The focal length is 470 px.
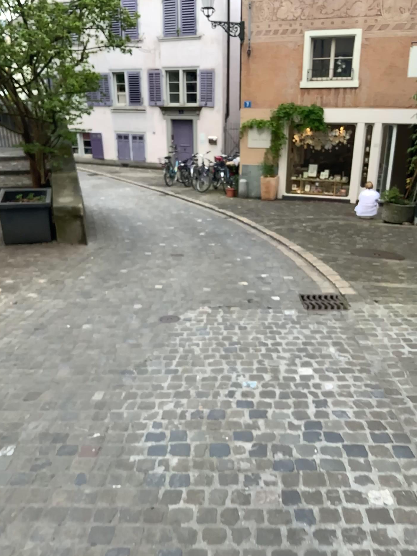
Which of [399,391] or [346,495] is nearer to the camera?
[346,495]

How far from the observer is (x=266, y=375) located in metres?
3.03

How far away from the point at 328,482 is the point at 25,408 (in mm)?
1679

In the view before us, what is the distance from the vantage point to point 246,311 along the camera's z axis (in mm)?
4190

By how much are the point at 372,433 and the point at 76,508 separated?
1.46 metres

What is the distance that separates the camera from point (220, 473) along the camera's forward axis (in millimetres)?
2156

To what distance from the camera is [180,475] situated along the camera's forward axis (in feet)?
7.05

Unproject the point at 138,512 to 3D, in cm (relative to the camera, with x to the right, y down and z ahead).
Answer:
(-28, 95, 194)

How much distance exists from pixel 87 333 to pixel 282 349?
151cm

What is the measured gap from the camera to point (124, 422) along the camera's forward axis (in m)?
2.55

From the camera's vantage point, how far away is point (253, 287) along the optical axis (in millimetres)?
4925

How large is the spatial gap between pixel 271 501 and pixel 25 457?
1175mm

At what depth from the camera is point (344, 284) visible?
4.86 m

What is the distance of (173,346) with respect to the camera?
348cm

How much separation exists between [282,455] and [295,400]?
0.51 m

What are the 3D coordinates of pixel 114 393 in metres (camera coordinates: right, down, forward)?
(-0.56, 0.69, 2.84)

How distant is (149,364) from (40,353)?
2.67 ft

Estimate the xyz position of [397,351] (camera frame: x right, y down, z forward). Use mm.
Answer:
(1317, 512, 3324)

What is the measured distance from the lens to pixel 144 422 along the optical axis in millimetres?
2550
